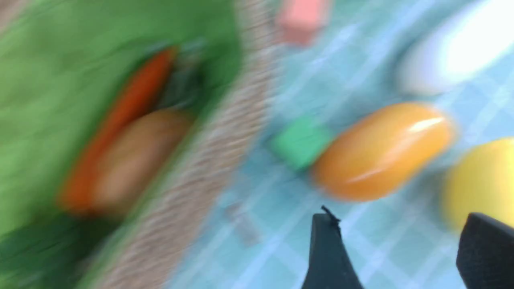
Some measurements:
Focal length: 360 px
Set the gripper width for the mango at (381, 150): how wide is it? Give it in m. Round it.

0.06 m.

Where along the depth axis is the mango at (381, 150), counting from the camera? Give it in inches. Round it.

11 in.

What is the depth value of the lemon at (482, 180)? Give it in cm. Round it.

28 cm.

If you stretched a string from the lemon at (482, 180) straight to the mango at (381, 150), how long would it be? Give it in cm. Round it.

8 cm.

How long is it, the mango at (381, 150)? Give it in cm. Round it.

11 cm.

